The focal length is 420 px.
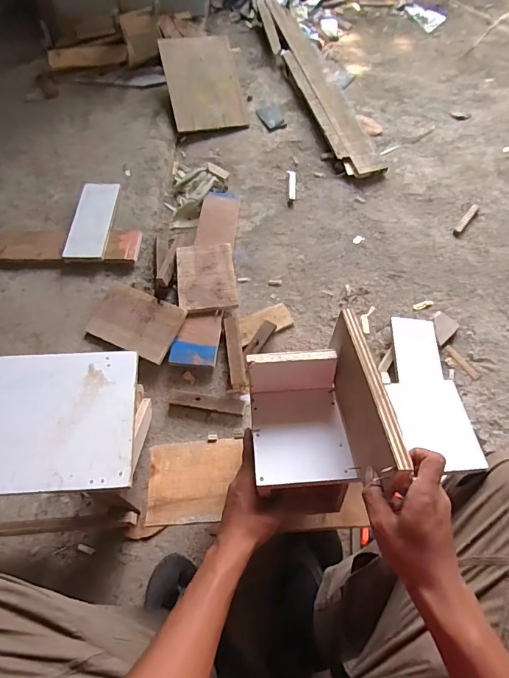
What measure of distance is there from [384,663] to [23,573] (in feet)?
2.102

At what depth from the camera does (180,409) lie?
3.089 feet

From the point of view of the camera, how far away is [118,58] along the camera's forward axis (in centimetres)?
149.1

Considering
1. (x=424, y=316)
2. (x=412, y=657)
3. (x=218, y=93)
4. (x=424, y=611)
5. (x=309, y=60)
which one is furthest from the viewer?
(x=309, y=60)

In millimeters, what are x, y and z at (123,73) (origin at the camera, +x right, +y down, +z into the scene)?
(-457, -928, 1474)

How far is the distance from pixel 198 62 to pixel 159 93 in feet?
0.566

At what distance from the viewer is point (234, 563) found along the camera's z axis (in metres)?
0.482

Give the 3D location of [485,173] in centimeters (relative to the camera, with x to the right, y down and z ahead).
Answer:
(69.4, -49.7, 126.7)

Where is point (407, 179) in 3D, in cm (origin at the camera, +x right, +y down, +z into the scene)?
(45.8, -48.0, 126.2)

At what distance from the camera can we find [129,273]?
1101mm

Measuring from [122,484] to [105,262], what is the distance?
0.661m

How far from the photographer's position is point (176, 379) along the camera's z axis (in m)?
0.964

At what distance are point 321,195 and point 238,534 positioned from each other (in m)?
1.006

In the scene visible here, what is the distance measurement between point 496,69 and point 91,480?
1813mm

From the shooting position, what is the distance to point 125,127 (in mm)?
1356

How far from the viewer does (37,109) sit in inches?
54.48

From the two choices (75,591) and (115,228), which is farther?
(115,228)

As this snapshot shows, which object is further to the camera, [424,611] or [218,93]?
[218,93]

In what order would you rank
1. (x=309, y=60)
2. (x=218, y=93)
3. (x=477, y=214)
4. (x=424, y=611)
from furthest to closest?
(x=309, y=60)
(x=218, y=93)
(x=477, y=214)
(x=424, y=611)

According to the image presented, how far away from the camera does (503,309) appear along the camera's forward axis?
104.9 cm

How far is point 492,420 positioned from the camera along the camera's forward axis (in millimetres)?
922

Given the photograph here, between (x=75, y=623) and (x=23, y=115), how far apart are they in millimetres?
1492

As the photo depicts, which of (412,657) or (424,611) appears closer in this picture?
(424,611)
